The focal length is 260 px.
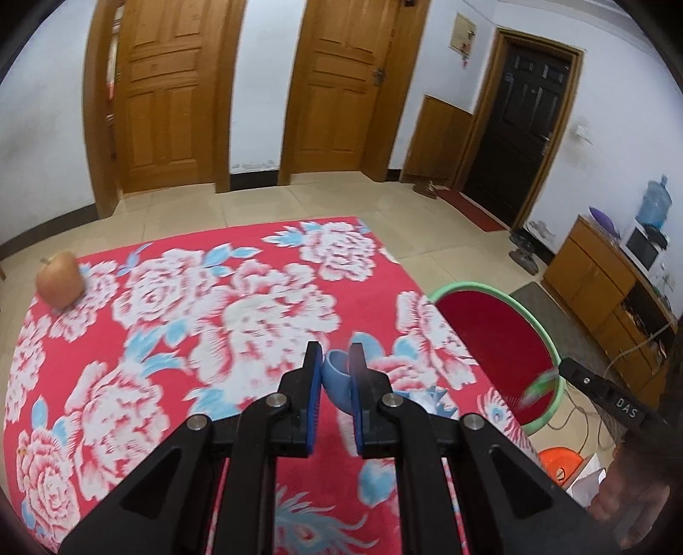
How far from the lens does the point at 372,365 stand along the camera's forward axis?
0.760ft

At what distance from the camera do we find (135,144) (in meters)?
1.239

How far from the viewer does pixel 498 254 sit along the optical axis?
5.450 feet

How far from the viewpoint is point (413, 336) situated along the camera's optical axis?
0.873 ft

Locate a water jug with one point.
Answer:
[652, 205]

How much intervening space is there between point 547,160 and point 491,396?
2405 mm

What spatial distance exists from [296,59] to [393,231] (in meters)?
1.292

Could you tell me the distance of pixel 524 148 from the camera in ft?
5.863

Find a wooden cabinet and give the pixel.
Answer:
[597, 278]

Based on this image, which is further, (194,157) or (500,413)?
(194,157)

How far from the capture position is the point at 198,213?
136.5 centimetres

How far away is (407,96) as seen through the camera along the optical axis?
1.695m

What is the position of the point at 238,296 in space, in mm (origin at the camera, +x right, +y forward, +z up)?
(-106, 263, -15)

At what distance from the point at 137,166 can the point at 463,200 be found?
294.7 cm

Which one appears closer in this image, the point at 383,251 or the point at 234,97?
the point at 383,251

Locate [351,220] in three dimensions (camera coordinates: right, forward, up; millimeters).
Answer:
(21, 426, 102)

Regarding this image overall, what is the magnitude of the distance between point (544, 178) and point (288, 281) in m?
2.438

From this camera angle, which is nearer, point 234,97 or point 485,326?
point 485,326

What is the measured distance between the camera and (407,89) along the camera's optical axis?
5.356 ft
